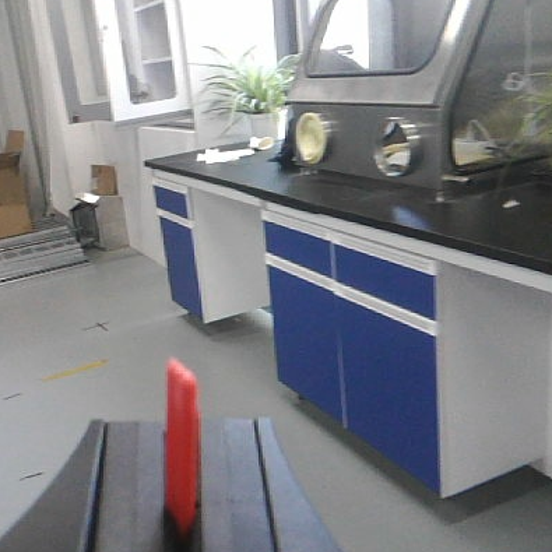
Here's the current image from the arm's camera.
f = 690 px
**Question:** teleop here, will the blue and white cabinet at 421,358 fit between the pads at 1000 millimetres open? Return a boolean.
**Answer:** True

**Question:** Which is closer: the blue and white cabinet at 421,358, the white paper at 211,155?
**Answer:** blue and white cabinet

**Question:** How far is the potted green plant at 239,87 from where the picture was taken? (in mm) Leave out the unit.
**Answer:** 2967

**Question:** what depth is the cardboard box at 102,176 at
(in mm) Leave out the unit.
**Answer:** 4538

